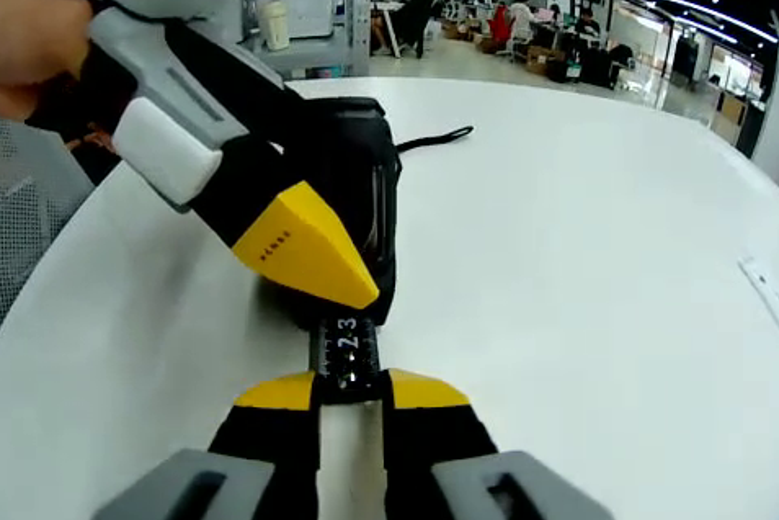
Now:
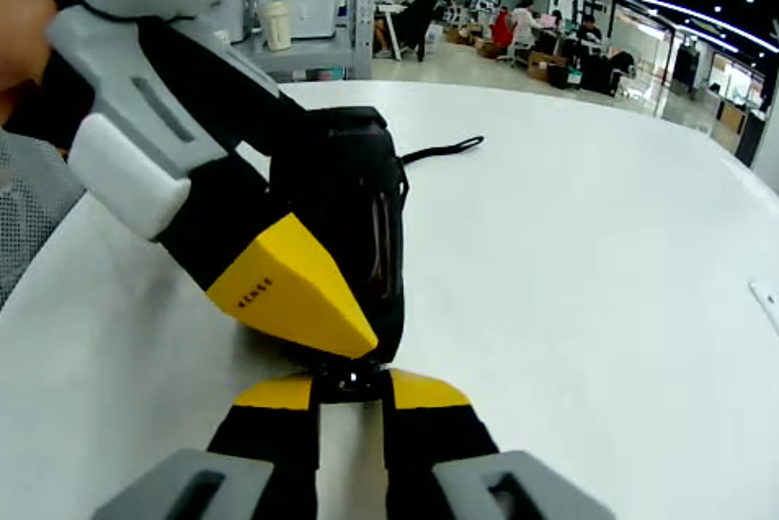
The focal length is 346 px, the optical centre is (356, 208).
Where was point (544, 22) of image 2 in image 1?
[542, 16]
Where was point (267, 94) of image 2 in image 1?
[273, 86]
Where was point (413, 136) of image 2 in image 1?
[410, 128]
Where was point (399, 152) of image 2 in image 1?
[395, 140]
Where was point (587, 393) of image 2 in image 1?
[570, 357]
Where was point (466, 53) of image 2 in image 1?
[464, 48]
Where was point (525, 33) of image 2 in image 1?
[523, 28]
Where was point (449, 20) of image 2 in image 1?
[448, 16]
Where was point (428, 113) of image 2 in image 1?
[426, 107]
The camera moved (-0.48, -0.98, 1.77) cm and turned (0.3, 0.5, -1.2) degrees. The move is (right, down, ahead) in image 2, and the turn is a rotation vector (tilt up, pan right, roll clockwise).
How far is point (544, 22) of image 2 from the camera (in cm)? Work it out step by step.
Match in image 1: (542, 16)
Lens distortion: too large to triangulate
Depth by eye ≈ 370.8 cm
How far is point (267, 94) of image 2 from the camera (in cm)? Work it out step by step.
Match in image 1: (273, 86)
Lens distortion: too large to triangulate
Depth by eye ≈ 15.3 cm
